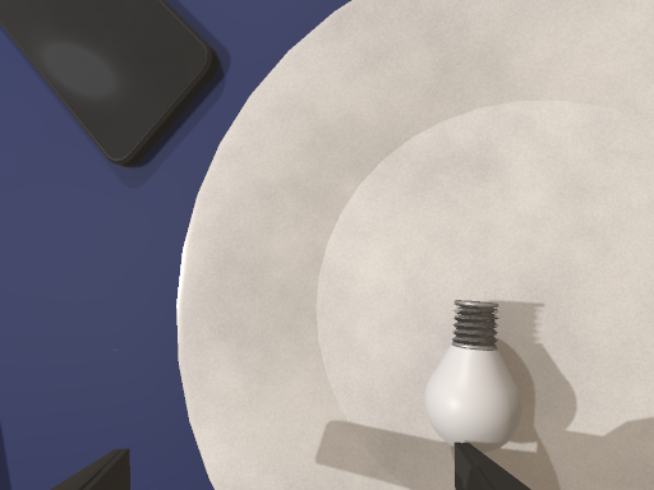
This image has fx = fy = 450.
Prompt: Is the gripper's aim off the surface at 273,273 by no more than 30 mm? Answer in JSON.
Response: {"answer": false}

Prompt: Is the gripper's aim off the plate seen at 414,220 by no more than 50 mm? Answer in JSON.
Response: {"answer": false}

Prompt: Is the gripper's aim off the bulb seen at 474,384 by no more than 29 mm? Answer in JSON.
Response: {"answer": false}

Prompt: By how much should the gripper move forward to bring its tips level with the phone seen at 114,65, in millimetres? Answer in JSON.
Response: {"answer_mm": 79}

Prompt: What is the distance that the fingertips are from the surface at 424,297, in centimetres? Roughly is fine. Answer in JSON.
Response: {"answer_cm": 7}

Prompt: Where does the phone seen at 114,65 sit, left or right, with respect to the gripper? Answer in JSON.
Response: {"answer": "left"}

